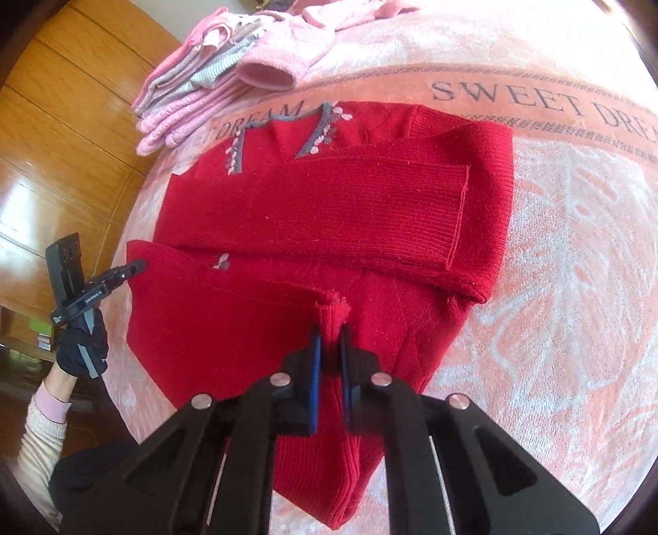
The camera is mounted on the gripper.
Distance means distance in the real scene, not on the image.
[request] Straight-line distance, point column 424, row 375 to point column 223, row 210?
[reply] approx. 0.263 m
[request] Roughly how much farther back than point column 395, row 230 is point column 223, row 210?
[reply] approx. 0.105 m
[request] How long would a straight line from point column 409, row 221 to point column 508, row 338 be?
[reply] approx. 0.103 m
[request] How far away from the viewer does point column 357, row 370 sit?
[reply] approx. 0.086 m
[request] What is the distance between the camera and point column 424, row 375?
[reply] approx. 0.138 m
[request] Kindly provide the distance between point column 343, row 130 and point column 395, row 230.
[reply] approx. 0.134 m
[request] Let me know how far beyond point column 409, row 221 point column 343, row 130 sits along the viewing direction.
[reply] approx. 0.064 m
